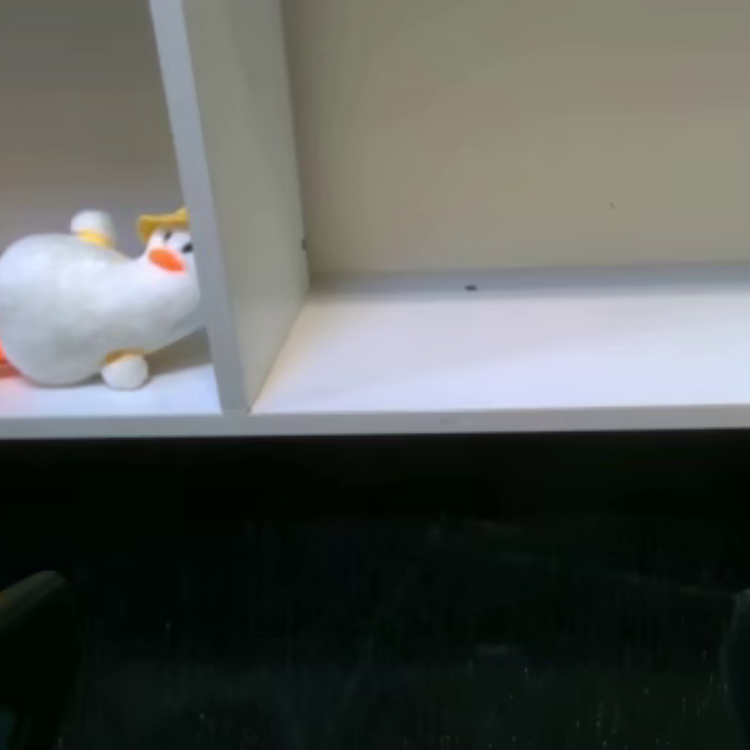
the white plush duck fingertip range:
28.2 cm
